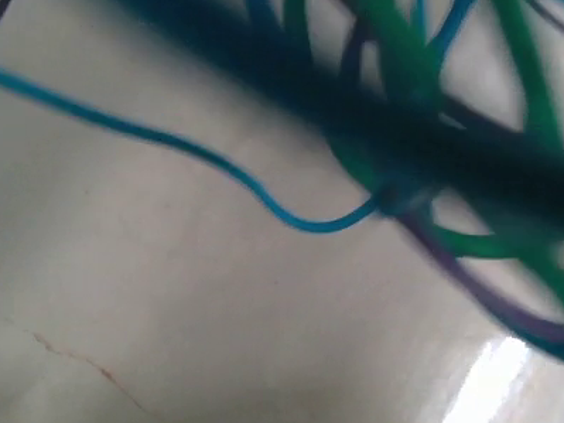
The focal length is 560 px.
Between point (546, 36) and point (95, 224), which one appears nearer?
point (95, 224)

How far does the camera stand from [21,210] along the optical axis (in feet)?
0.41

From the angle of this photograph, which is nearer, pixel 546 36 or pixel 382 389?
pixel 382 389

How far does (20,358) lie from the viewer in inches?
4.65

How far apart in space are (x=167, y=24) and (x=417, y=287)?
0.09m

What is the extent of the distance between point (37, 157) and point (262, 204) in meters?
0.05

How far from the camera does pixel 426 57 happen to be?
0.469ft

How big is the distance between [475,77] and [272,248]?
0.225 feet

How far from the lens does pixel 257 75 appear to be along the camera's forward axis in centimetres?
13.7

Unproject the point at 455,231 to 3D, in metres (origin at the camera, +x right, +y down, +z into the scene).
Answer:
(0.042, 0.005, 0.135)

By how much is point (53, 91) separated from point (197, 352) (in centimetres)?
6.9

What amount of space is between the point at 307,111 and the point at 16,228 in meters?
0.07

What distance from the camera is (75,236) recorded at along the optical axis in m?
0.12

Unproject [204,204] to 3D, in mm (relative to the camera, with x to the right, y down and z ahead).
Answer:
(-18, -1, 129)

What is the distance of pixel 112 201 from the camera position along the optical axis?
127 mm

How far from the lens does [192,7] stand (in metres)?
0.14

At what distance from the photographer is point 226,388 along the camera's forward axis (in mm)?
122

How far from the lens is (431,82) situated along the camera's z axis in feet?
0.47

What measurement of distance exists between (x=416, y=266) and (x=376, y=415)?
3.6 cm

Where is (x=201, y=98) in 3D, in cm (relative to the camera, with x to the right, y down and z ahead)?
(-1.9, -2.7, 13.4)
